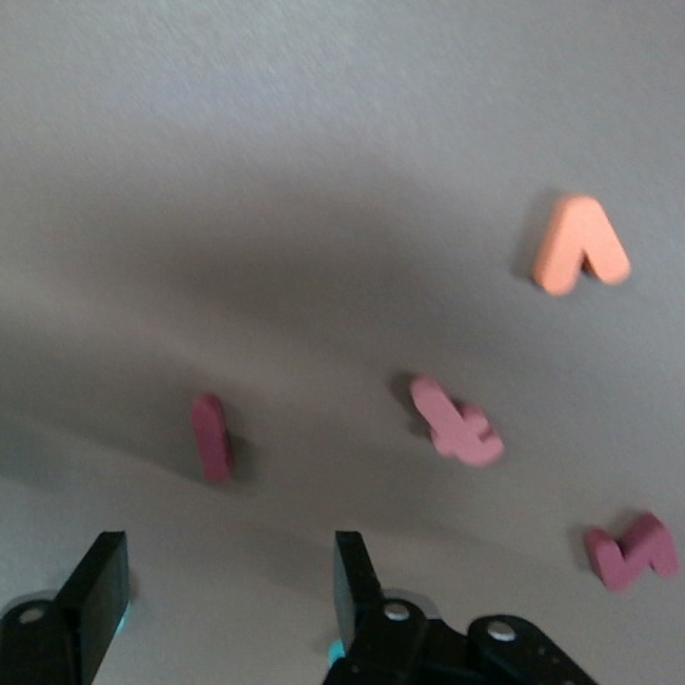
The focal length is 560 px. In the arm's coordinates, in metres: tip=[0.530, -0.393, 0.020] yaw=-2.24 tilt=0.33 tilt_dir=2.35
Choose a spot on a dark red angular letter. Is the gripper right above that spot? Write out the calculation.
Dark red angular letter: pixel (631, 551)
Spot straight below the gripper: (236, 498)
Offset right in the picture ≈ 0.133 m
Offset up in the picture ≈ -0.017 m
Picture right, in the arm's axes = (cos(yaw), sin(yaw)) = (cos(-2.24), sin(-2.24)) = (-0.620, -0.784)
Picture up, in the arm's axes = (-sin(yaw), cos(yaw)) = (0.784, -0.620)
Move = offset right · picture right + offset up · picture up = 0.133 · (-0.620, -0.784) + (-0.017) · (0.784, -0.620) = (-0.096, -0.094) m
Goal = tip + move = (0.530, -0.393) + (-0.096, -0.094) = (0.434, -0.487) m
Distance to move = √((-0.096)² + (-0.094)²) = 0.134 m
Lined up (within 0.02 m)? 0.134 ≥ 0.02, so no
